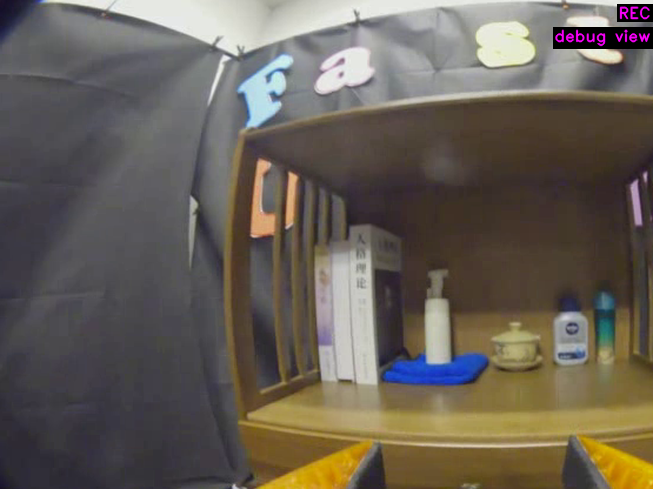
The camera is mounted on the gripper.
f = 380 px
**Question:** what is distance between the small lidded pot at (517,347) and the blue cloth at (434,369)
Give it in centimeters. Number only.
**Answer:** 13.8

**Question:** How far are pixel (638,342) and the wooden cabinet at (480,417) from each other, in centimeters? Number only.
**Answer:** 36.1

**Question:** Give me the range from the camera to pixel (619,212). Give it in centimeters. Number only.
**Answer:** 51.0

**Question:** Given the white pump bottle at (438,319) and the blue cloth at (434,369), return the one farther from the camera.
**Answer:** white pump bottle

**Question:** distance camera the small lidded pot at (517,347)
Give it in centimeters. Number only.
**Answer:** 49.9

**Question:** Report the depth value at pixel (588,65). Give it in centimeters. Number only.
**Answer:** 83.7

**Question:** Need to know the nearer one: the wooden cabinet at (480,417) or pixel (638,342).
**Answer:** wooden cabinet at (480,417)

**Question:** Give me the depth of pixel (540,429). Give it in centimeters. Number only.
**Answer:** 27.1

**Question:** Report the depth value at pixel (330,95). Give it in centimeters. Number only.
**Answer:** 122.9

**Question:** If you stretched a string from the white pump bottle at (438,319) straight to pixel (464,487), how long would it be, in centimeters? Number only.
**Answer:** 36.1

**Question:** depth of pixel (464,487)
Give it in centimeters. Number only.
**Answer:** 26.1

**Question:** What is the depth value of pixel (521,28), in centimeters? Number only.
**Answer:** 97.2

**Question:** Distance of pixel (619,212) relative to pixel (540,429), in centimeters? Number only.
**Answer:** 48.0

